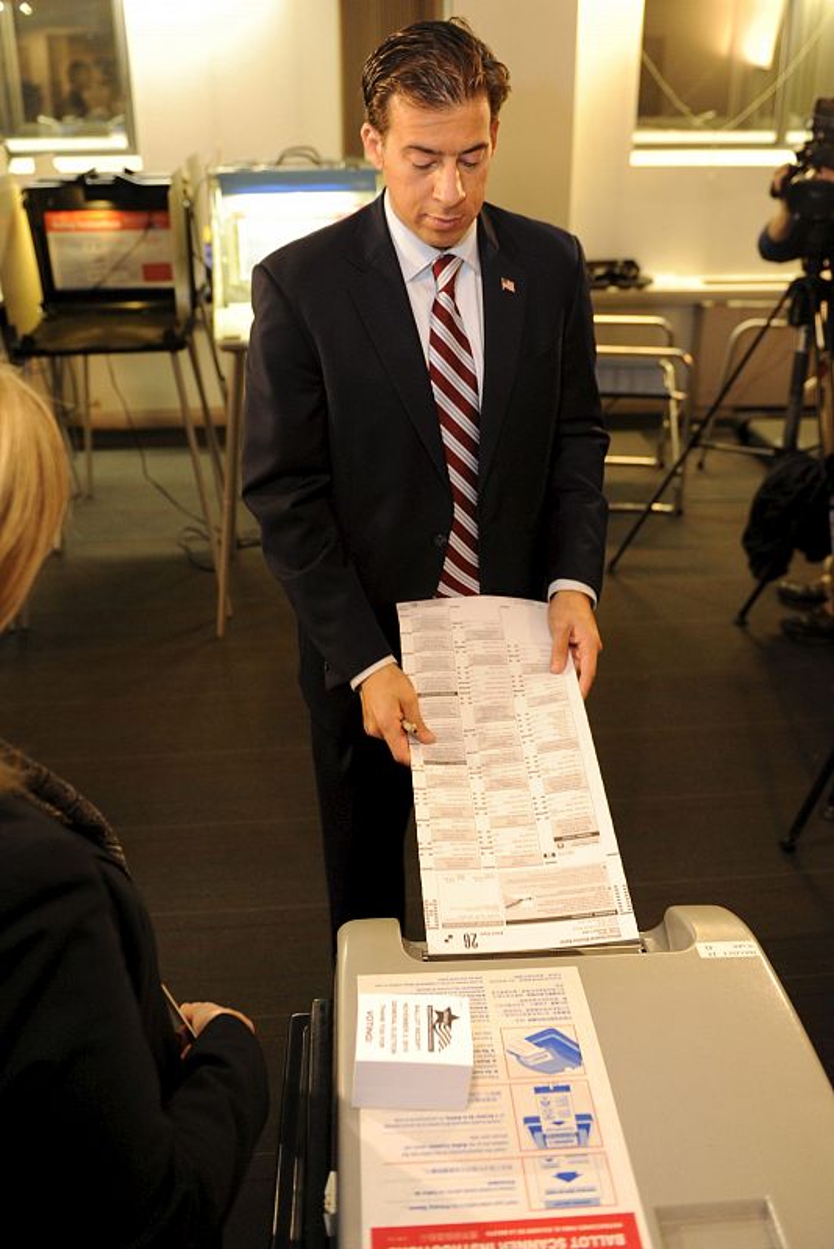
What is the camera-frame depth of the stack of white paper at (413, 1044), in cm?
92.7
